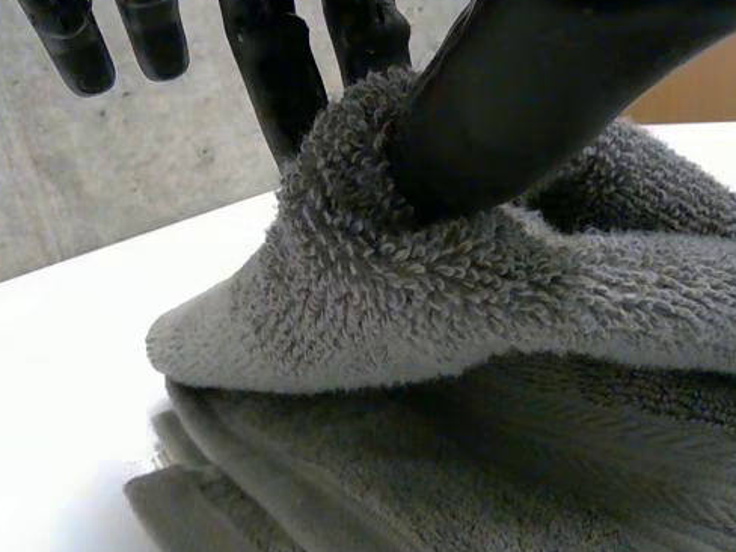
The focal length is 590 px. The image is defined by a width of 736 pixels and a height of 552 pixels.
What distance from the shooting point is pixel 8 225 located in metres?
0.628

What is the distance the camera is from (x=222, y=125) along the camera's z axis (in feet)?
2.521

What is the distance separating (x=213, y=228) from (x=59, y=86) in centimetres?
23.3

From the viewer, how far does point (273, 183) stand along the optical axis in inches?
32.79

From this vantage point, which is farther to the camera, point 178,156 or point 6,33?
point 178,156

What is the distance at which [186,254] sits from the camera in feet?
1.956

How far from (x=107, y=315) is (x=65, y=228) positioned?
10.25 inches

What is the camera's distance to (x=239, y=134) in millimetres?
787

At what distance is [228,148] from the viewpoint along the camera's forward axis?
0.780m

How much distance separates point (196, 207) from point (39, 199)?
188mm

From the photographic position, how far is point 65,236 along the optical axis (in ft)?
2.192

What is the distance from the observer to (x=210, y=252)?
585 millimetres

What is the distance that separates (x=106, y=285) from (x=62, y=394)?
0.678 ft

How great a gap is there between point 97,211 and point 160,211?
77 mm

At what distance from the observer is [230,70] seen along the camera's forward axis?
76.3 centimetres

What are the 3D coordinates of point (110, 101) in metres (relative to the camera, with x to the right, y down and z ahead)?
(-0.304, -0.206, 0.675)

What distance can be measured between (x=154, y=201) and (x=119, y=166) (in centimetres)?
6.0

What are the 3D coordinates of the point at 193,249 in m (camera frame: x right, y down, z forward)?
(-0.180, -0.028, 0.604)

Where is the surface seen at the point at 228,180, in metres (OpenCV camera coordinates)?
(-0.189, -0.130, 0.787)
